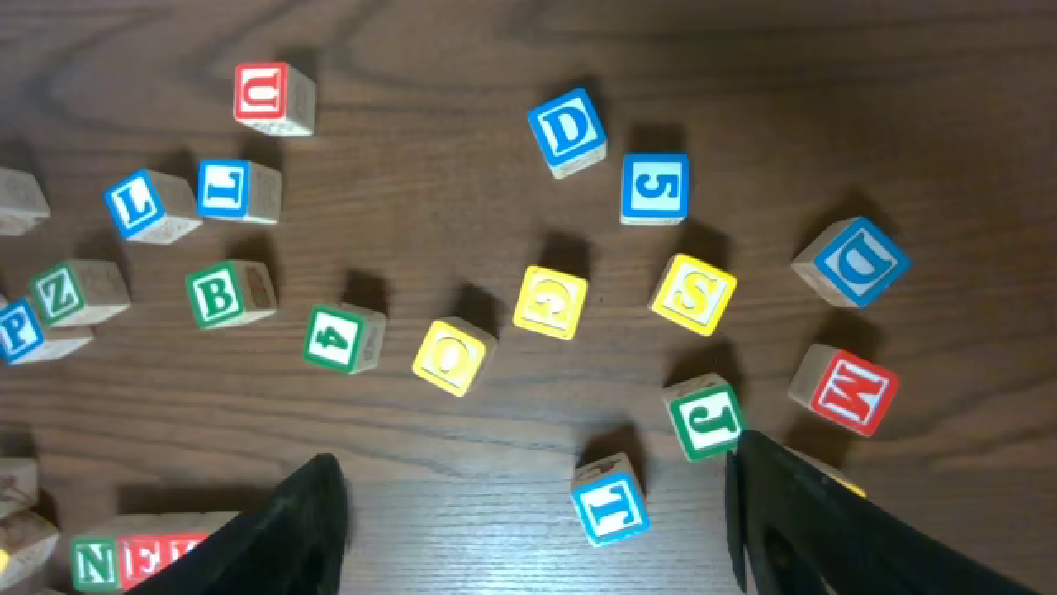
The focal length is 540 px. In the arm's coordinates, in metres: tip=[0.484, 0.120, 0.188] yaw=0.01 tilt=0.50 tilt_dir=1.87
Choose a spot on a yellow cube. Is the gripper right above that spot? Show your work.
Yellow cube: pixel (696, 290)
Spot straight below the gripper: (580, 377)
Error right in the picture ≈ 0.054 m
Error up in the picture ≈ 0.044 m
Picture right, in the arm's axes = (cos(yaw), sin(yaw)) = (cos(0.01), sin(0.01)) = (1.000, 0.010)
Picture up, in the arm's axes = (-sin(yaw), cos(yaw)) = (-0.010, 1.000)
Move = error right · picture right + error up · picture up = 0.054 · (1.000, 0.010) + 0.044 · (-0.010, 1.000) = (0.054, 0.045) m
Goal = tip + move = (0.484, 0.120) + (0.054, 0.045) = (0.538, 0.165) m
Length of the move = √(0.054² + 0.045²) = 0.070 m
Lined up (within 0.02 m)? 0.070 ≥ 0.02, so no
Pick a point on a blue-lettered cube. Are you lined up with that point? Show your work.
Blue-lettered cube: pixel (240, 184)
Spot straight below the gripper: (580, 377)
Error right in the picture ≈ -0.178 m
Error up in the picture ≈ 0.101 m
Picture right, in the arm's axes = (cos(yaw), sin(yaw)) = (cos(0.01), sin(0.01)) = (1.000, 0.010)
Picture up, in the arm's axes = (-sin(yaw), cos(yaw)) = (-0.010, 1.000)
Move = error right · picture right + error up · picture up = -0.178 · (1.000, 0.010) + 0.101 · (-0.010, 1.000) = (-0.179, 0.099) m
Goal = tip + move = (0.484, 0.120) + (-0.179, 0.099) = (0.305, 0.219) m
Length of the move = √((-0.179)² + 0.099²) = 0.205 m
Lined up (within 0.02 m)? 0.205 ≥ 0.02, so no
